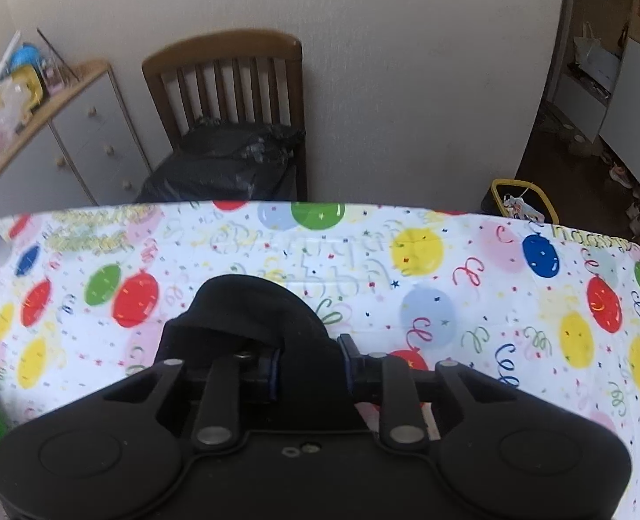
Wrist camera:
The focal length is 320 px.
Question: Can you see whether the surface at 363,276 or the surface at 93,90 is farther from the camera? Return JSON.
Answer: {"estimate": "surface at 93,90"}

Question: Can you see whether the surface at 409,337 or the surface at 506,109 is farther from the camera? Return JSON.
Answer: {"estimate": "surface at 506,109"}

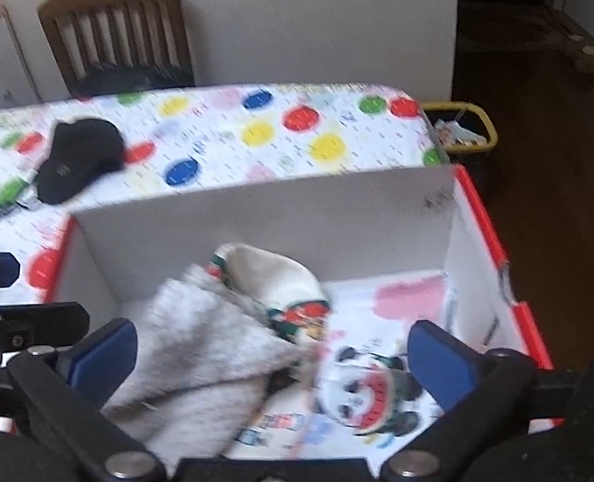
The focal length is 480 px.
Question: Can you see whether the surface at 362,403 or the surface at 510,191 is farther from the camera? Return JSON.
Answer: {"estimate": "surface at 510,191"}

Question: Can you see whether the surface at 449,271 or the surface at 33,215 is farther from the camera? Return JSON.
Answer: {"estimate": "surface at 33,215"}

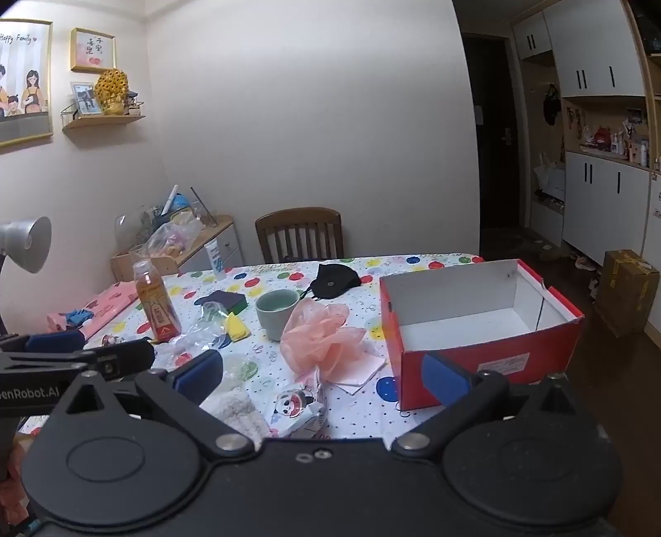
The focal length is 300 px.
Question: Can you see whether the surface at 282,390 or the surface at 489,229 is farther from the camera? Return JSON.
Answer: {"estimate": "surface at 489,229"}

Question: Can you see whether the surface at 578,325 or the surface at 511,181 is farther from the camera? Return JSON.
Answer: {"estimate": "surface at 511,181"}

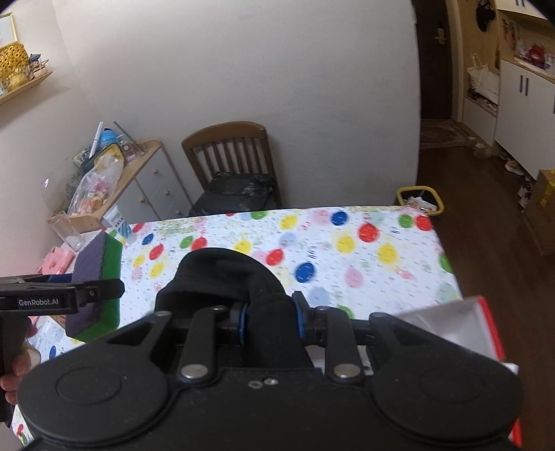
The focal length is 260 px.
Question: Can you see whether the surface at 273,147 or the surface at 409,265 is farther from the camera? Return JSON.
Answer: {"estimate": "surface at 273,147"}

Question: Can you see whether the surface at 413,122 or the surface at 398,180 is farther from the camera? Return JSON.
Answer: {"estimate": "surface at 398,180"}

